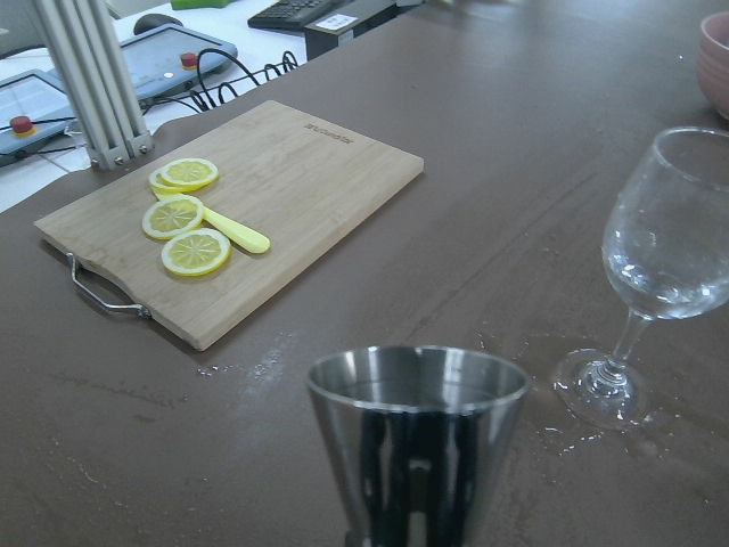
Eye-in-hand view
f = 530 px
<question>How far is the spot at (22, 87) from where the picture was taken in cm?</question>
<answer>91.8</answer>
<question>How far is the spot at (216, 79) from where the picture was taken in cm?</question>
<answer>99.1</answer>
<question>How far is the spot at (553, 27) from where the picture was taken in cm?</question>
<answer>92.9</answer>
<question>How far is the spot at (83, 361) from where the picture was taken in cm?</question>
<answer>41.1</answer>
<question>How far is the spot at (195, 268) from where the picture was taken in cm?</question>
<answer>45.0</answer>
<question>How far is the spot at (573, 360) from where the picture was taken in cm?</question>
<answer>41.3</answer>
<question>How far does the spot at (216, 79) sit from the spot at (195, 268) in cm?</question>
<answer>66.4</answer>
